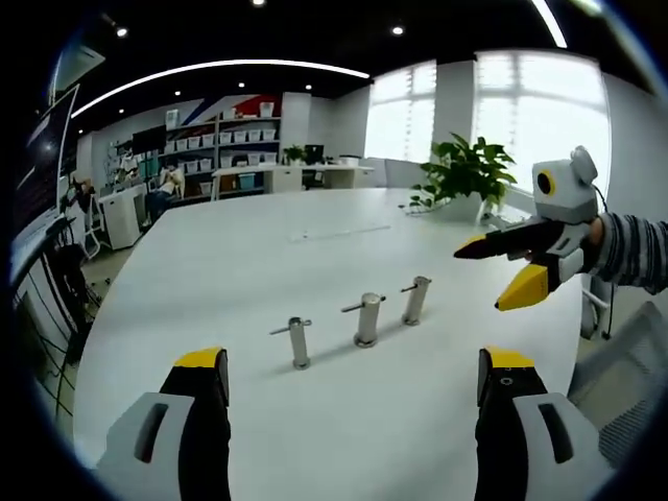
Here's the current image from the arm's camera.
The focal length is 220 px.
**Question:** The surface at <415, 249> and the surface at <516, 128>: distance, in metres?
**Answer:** approx. 2.536 m

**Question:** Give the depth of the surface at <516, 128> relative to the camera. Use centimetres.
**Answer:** approx. 165.5 cm

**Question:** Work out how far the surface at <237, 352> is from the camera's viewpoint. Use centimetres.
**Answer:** approx. 21.2 cm

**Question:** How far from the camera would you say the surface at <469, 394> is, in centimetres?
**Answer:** approx. 17.5 cm

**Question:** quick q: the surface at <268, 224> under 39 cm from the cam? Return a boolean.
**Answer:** false

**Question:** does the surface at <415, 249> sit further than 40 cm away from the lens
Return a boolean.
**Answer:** true

